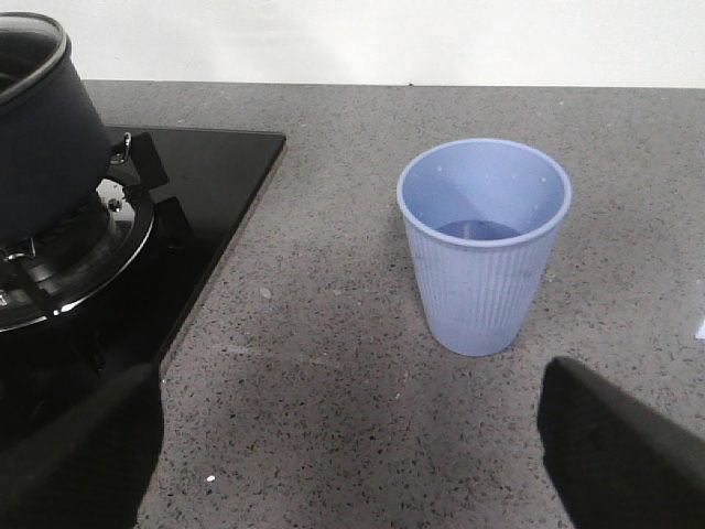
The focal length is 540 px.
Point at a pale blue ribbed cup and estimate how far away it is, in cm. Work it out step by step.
Location: (468, 193)
Opposite edges: (430, 329), (505, 140)
Span in the image = √((505 − 430)² + (329 − 140)²) = 203 px
Actual span ≈ 11.4 cm
Distance from the camera = focal length × actual span ÷ span in the image = 540 × 11.4 ÷ 203 = 30.3 cm
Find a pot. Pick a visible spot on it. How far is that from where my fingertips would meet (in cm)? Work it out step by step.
Where the fingertips would meet: at (359, 399), depth ≈ 11.7 cm
Pot: at (55, 153), depth ≈ 32.9 cm
Forward = object depth − fingertip depth = 32.9 − 11.7 = 21.2 cm
Right of the fingertips ≈ -18.2 cm
Down from the fingertips ≈ -9.2 cm
Total distance = √(forward² + right² + down²) = √(21.2² + (-18.2)² + (-9.2)²) = 29.4 cm
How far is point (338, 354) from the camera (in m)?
0.33
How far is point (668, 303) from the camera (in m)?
0.33
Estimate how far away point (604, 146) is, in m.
0.45
